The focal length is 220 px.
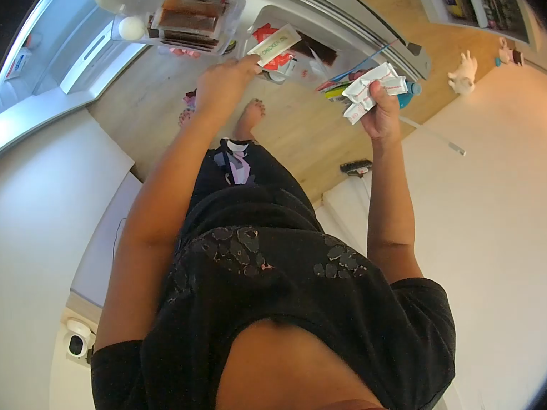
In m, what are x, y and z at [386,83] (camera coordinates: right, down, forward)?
(0.162, -0.168, 0.243)

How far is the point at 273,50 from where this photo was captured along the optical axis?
31.8 centimetres

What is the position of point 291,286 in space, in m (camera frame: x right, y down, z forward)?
(0.016, 0.068, 0.173)

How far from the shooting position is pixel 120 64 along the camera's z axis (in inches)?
25.82

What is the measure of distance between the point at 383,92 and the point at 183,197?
0.31 m

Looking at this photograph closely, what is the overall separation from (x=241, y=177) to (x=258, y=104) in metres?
0.58

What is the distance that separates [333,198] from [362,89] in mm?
1260

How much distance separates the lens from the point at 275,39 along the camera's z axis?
305mm

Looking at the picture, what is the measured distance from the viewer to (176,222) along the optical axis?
24.6 cm

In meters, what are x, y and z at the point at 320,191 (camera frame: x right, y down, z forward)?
(0.320, -0.088, 1.469)

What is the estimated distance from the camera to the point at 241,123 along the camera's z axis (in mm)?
1042

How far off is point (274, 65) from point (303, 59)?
5.9 cm

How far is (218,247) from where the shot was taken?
17.9 centimetres

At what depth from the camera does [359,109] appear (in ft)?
0.95

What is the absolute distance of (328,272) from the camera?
0.629ft

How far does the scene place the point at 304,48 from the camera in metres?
0.33

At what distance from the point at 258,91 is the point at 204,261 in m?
1.03
